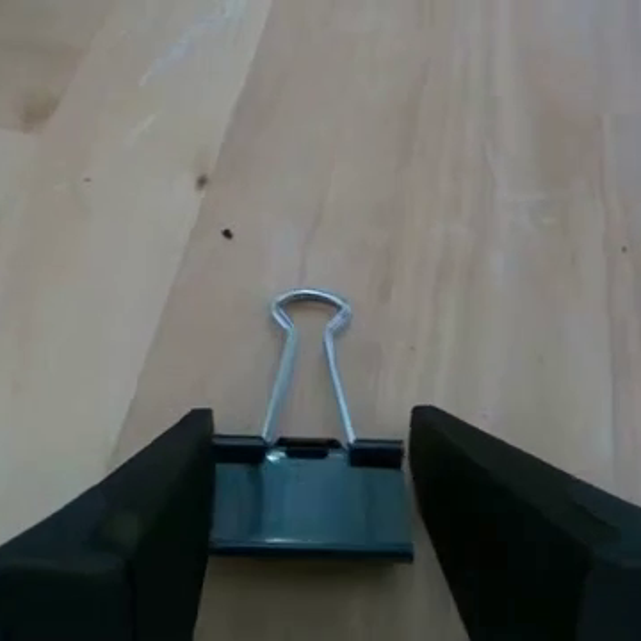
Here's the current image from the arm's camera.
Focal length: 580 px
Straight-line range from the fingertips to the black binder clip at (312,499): 2.3 centimetres.
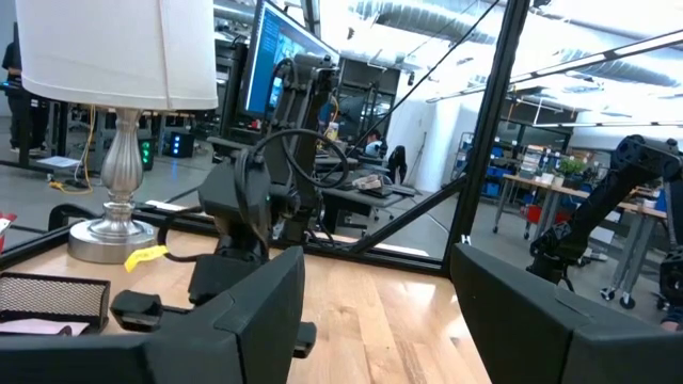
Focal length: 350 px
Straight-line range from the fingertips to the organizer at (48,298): 42.6 centimetres.
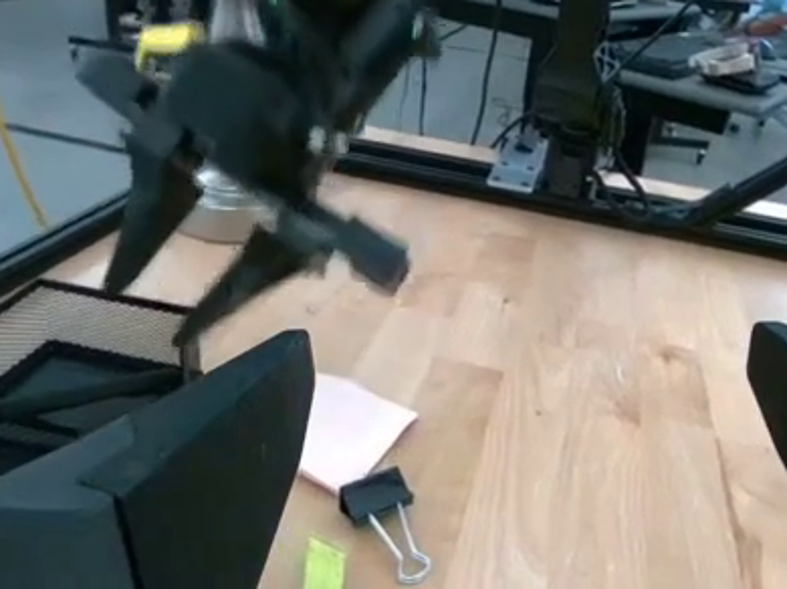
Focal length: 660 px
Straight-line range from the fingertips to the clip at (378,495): 24.8 centimetres.
